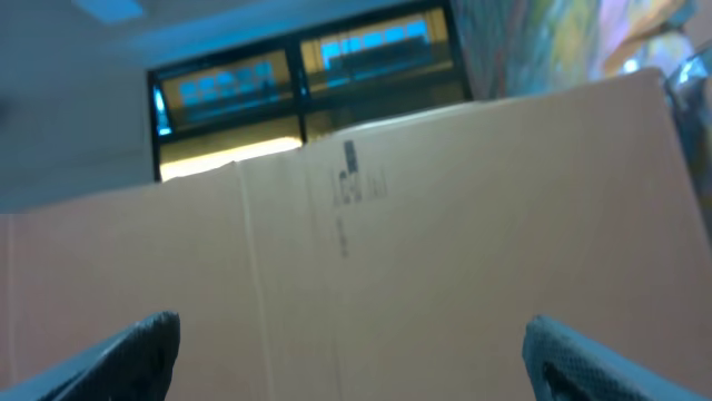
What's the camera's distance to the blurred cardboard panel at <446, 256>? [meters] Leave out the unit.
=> 0.648
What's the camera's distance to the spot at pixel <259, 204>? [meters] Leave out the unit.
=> 0.740
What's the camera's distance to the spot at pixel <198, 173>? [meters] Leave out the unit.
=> 0.783
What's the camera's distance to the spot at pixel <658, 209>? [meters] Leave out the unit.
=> 0.581
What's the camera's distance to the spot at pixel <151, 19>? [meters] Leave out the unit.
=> 2.717
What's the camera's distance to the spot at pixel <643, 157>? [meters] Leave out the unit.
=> 0.594
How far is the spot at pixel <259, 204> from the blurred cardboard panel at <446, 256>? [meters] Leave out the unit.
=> 0.382
